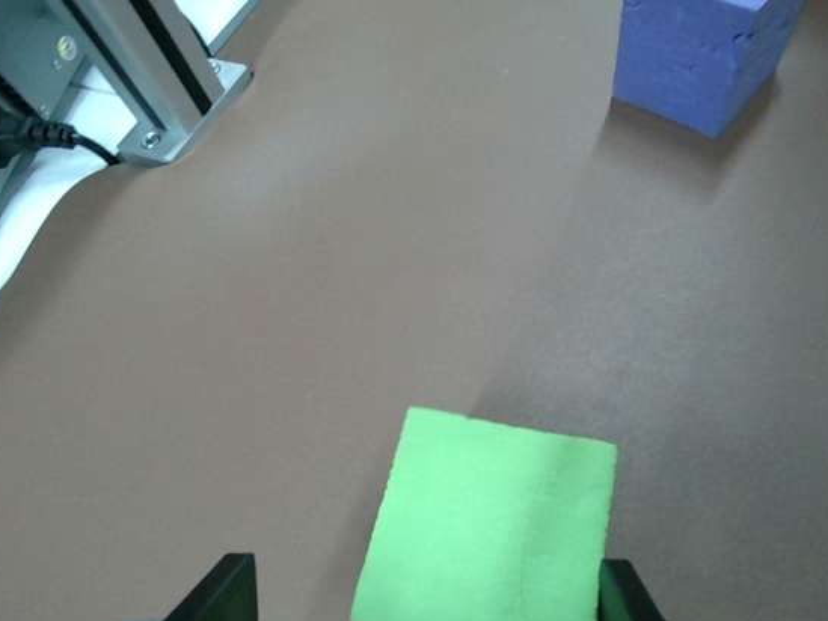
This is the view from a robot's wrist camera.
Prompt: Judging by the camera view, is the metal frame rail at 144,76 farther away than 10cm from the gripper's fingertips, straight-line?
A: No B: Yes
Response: B

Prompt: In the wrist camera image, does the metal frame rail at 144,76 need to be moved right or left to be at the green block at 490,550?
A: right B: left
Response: A

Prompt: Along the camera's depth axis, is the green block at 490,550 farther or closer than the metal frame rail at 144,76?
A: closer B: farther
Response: A

